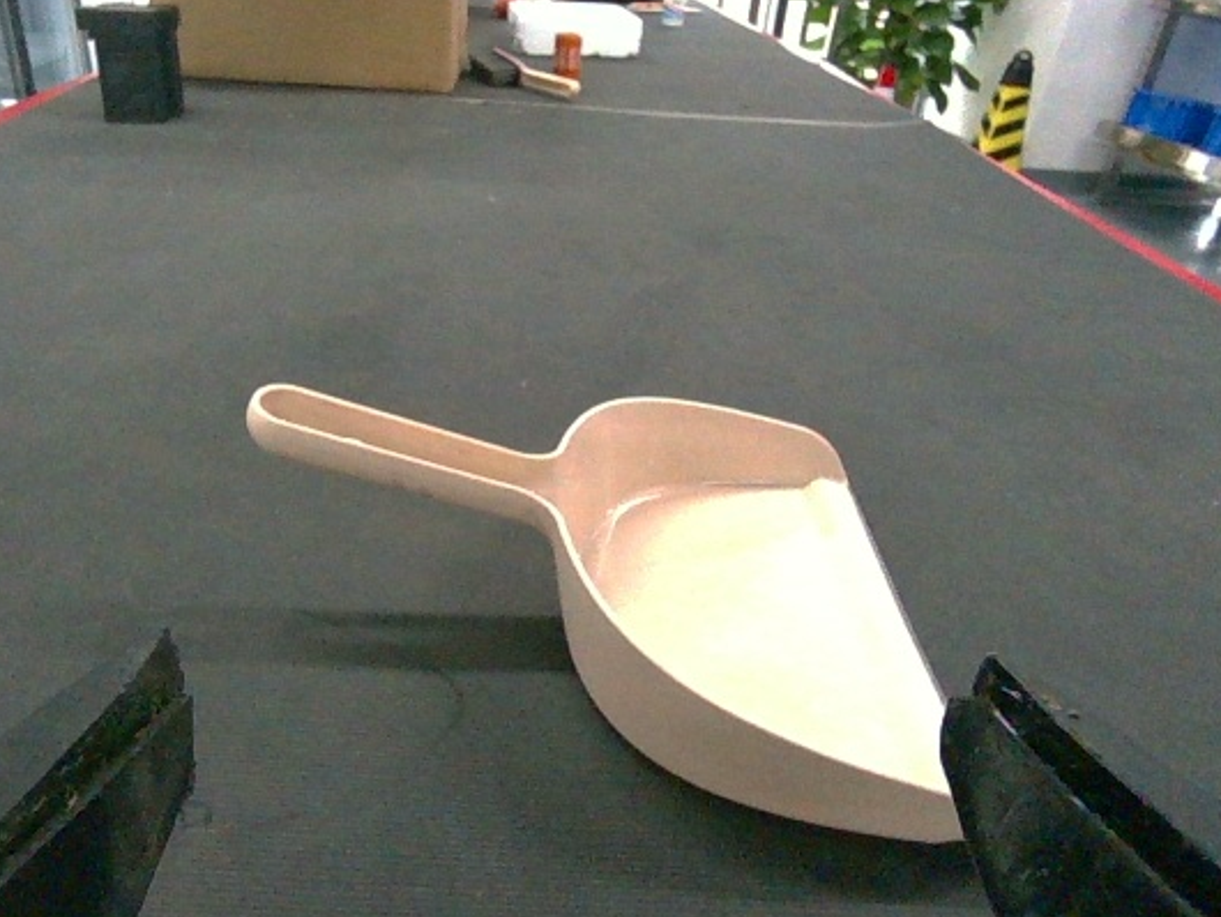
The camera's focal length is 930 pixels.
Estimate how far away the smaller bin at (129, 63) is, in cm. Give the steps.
Actual size ≈ 14.7 cm
Edges: (127, 6), (133, 121)
Size in the image = sqrt((133 - 127)^2 + (121 - 6)^2) = 115 px
Distance from the camera = focal length * actual size / size in the image = 930 * 14.7 / 115 = 118.9 cm
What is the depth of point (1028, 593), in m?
0.426
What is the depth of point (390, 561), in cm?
42.7
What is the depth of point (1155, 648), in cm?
39.5
